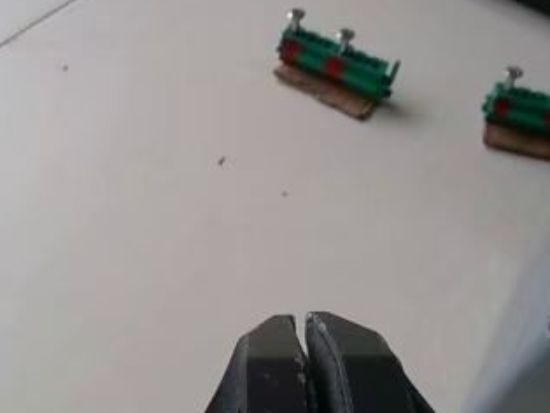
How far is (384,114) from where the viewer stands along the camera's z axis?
27.8 cm

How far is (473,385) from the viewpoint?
201 mm

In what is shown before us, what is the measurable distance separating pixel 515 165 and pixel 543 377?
13.7cm

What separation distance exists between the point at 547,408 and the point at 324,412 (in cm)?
10.0

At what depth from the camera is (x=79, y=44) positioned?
0.278 m

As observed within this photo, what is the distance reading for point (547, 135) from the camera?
273 millimetres

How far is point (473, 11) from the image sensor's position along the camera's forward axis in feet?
1.104

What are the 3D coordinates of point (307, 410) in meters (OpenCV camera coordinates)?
(0.003, 0.021, 0.070)

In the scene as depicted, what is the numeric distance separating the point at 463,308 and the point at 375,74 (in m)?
0.098

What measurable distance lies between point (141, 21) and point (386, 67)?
0.103 meters

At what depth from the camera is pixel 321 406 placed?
2.96 inches

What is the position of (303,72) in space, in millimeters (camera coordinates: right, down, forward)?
(11, -53, 283)

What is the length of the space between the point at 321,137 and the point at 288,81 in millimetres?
32

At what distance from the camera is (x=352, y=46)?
304 millimetres

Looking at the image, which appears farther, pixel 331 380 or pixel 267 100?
pixel 267 100

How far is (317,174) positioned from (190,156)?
46 mm

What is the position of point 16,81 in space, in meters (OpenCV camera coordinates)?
(-0.096, -0.046, 0.258)

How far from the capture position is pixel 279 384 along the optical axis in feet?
0.237

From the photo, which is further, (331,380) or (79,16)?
(79,16)

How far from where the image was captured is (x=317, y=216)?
0.782 feet
